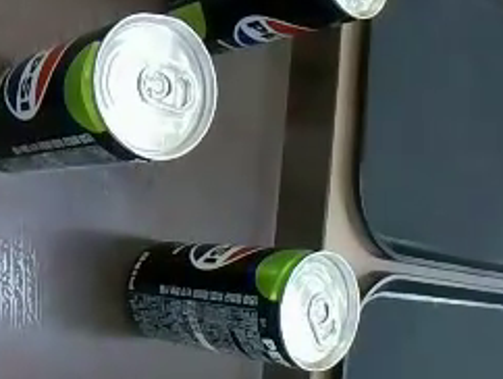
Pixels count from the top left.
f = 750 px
Operator: What depth does the camera see the can located at (279,307) at in centimetres? No need to be exact. Just the number.
Robot: 30
Operator: How wide is the can located at (279,307) where the fingers would close on it in centimetres? No need to be exact. Just the number.
Robot: 5
